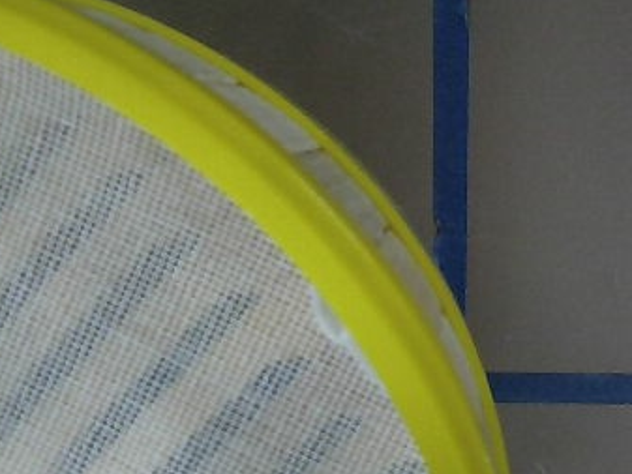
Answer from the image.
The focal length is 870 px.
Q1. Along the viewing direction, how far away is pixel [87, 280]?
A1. 15.4 centimetres

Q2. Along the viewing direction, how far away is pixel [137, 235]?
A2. 15.0 centimetres

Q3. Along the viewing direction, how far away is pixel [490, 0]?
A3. 23.5 centimetres

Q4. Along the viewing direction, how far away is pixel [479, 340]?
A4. 25.7 centimetres

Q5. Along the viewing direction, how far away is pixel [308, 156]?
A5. 12.7 centimetres

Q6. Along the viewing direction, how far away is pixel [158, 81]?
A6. 11.7 centimetres

